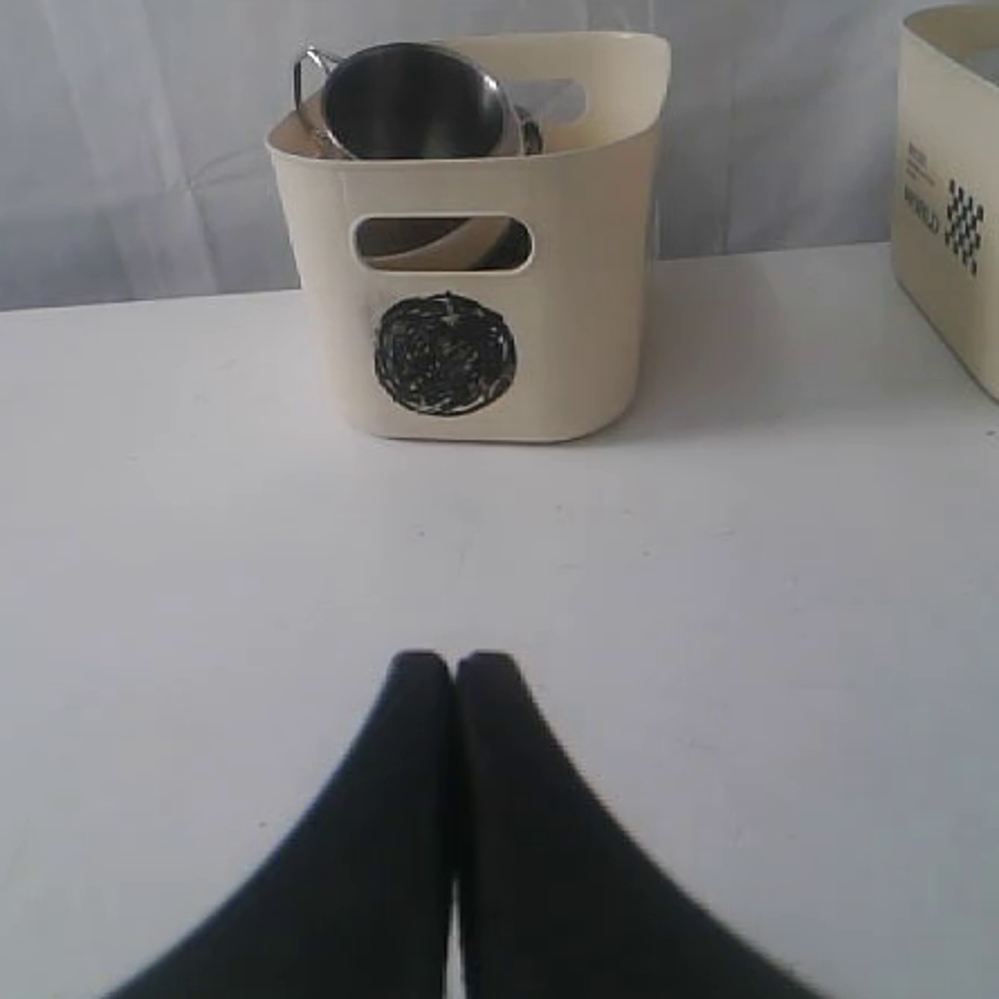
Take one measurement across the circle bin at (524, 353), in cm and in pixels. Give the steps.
Actual size ≈ 15.8 cm
Edge pixels: (290, 229), (647, 239)
Size in pixels = √((647 − 290)² + (239 − 229)²) = 357 px
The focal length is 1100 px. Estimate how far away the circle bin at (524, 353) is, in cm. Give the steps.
Depth = focal length × actual size ÷ size in pixels = 1100 × 15.8 ÷ 357 = 48.7 cm
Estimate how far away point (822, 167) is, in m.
0.752
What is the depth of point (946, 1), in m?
0.699
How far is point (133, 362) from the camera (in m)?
0.654
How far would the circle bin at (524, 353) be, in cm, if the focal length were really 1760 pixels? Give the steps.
Depth = focal length × actual size ÷ size in pixels = 1760 × 15.8 ÷ 357 = 77.9 cm
